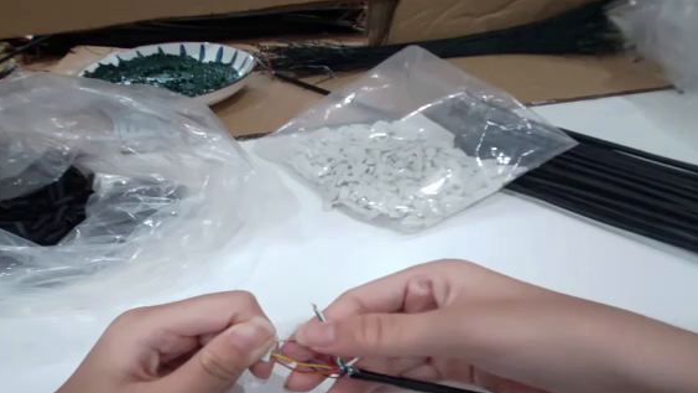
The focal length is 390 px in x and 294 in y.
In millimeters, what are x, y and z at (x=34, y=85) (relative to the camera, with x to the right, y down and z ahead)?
(-182, -84, 231)

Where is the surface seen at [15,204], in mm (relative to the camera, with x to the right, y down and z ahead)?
(-229, 4, 247)

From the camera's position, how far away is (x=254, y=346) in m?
0.119

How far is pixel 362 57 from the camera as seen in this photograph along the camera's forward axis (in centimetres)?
49.7

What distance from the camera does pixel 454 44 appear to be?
1.790 feet

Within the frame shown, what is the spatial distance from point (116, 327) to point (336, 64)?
43.7cm

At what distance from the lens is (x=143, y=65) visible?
46.7 cm

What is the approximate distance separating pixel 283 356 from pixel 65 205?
0.239m

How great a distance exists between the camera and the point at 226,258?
239mm

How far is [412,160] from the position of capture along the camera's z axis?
305mm

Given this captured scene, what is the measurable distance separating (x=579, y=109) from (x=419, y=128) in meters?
0.178

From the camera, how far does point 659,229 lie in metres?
0.272

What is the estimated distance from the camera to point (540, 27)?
0.537 m

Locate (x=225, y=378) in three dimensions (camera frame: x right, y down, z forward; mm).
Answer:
(-41, 81, 113)

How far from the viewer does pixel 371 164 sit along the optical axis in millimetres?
307
